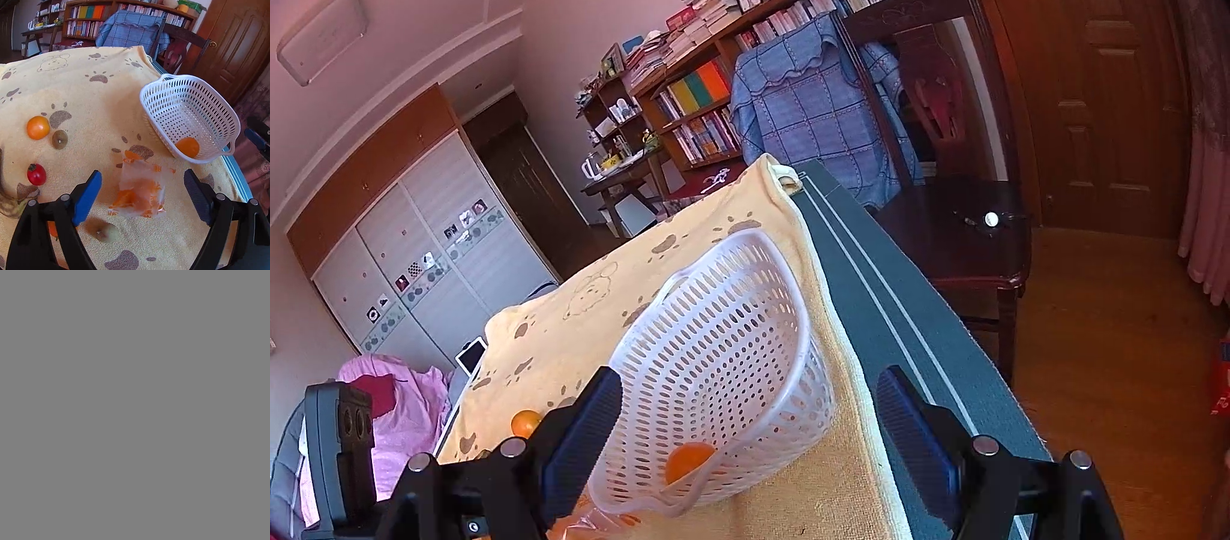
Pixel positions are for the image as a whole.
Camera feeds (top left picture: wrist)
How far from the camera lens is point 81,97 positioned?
242 mm

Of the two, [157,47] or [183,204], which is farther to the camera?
[157,47]

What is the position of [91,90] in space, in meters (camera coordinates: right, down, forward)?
(-0.097, -0.098, 0.261)

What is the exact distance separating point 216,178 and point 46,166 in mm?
301

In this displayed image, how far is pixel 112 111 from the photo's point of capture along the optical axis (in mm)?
243

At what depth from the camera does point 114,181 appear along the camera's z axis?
17.0cm

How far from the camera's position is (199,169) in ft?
0.69

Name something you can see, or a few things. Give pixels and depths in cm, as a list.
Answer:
- yellow paw-print towel [85,87]: 26.2 cm
- white basket [187,108]: 29.1 cm

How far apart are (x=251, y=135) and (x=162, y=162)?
0.19 meters

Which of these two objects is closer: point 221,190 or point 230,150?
point 230,150

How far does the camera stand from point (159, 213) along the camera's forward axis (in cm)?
15.4

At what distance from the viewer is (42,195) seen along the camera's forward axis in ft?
0.41

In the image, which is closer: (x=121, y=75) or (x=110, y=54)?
(x=121, y=75)

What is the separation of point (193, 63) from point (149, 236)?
1.48m

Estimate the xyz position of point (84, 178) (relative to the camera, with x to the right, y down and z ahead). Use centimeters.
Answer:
(-7.1, 5.9, 16.1)

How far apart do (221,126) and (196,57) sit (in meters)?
1.25

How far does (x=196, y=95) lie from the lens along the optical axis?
0.27 metres

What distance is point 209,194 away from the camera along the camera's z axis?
6.8 centimetres
